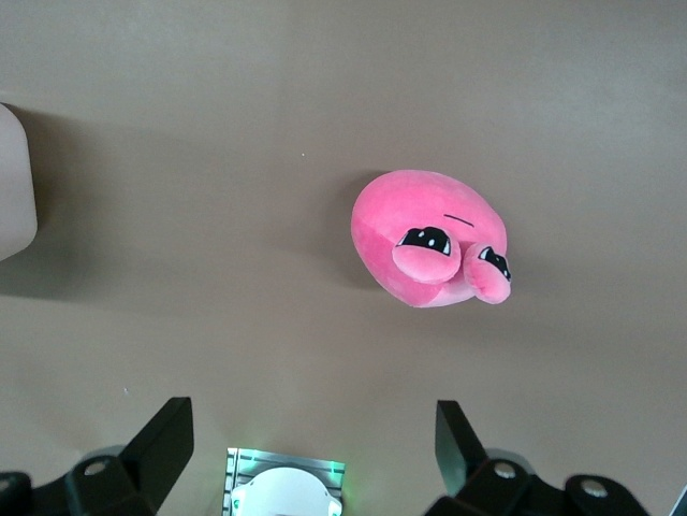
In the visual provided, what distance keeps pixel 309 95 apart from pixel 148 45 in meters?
0.201

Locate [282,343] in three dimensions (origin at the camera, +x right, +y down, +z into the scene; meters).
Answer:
(-0.094, 0.124, 0.616)

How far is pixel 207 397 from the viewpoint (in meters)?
0.644

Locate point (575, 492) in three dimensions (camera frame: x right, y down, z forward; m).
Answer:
(0.053, 0.054, 0.095)

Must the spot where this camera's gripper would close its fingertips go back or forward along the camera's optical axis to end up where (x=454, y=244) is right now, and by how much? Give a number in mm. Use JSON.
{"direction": "forward", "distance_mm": 226}

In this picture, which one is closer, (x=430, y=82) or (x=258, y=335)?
(x=430, y=82)

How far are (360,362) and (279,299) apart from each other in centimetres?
15.5

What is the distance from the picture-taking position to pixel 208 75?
1.657ft

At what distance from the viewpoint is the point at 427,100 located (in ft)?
1.685

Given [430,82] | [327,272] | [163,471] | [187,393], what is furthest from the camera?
[187,393]

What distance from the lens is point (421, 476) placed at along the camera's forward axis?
0.691 meters

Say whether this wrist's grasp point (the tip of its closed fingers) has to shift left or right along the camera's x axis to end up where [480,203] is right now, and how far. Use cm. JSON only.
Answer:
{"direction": "right", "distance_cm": 15.9}

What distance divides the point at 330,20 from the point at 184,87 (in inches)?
7.68

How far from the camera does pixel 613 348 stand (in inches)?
24.32

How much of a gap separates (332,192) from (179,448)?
1.436ft

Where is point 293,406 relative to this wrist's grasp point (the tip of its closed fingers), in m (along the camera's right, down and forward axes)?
(-0.071, 0.171, 0.486)

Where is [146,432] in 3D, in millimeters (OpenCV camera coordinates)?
(-60, 52, 124)

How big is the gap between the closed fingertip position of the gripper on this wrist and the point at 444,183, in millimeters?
345

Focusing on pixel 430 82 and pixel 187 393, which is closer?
pixel 430 82

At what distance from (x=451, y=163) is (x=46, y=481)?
0.827 m

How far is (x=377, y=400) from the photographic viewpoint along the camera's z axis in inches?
25.40

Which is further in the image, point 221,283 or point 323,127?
point 221,283

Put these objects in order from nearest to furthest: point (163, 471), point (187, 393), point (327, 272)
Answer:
point (163, 471) < point (327, 272) < point (187, 393)

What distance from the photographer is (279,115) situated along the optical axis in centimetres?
51.9

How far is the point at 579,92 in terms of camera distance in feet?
1.675

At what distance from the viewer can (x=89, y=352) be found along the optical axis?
24.43 inches

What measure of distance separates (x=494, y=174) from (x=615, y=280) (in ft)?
0.784
